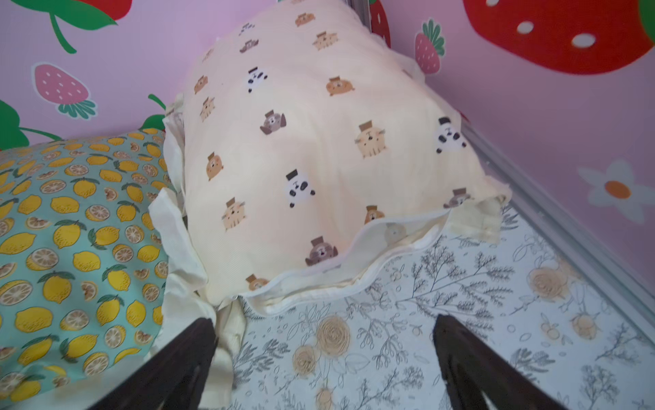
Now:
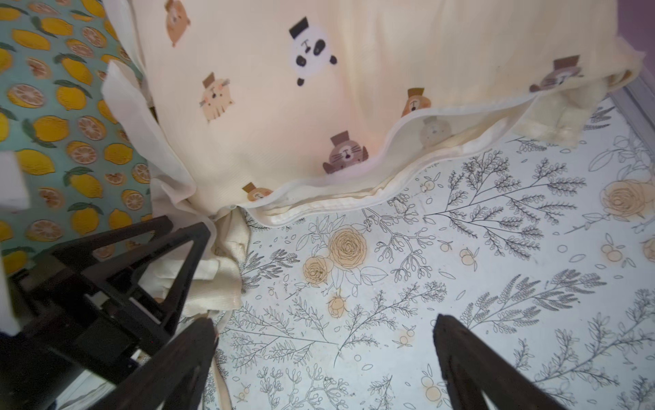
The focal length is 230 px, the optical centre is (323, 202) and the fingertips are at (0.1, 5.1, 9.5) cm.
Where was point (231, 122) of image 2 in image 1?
[242, 230]
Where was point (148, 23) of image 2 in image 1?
[193, 165]
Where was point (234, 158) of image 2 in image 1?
[242, 255]
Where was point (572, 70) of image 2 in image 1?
[464, 195]
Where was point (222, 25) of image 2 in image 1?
[244, 171]
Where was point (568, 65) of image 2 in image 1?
[461, 193]
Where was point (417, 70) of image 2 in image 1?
[369, 195]
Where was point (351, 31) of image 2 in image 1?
[324, 175]
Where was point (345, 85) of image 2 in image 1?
[321, 206]
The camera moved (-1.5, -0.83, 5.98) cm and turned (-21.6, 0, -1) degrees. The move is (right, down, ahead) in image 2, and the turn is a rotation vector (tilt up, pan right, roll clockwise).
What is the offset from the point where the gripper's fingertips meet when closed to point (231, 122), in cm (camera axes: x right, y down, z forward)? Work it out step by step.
In image 1: (242, 230)
Lens distortion: small, but non-square pixels can throw off triangulation
Estimated depth ~ 16.7 cm
Right of the camera ~ -6.7 cm
Down from the camera ~ -5.4 cm
Offset = (right, down, depth) - fingertips = (-6.7, -5.4, 16.7) - (0.1, 5.1, 9.5) = (-6.8, -10.5, 7.2) cm
Between the fingers? no
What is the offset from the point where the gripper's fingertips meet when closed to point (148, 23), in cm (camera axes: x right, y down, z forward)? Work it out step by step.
In image 1: (193, 165)
Lens distortion: small, but non-square pixels can throw off triangulation
Estimated depth ~ 19.7 cm
Right of the camera ~ -15.1 cm
Down from the camera ~ -14.3 cm
Offset = (right, down, depth) - fingertips = (-15.1, -14.3, 19.7) - (0.1, 5.1, 9.5) = (-15.2, -19.4, 10.2) cm
Between the fingers? no
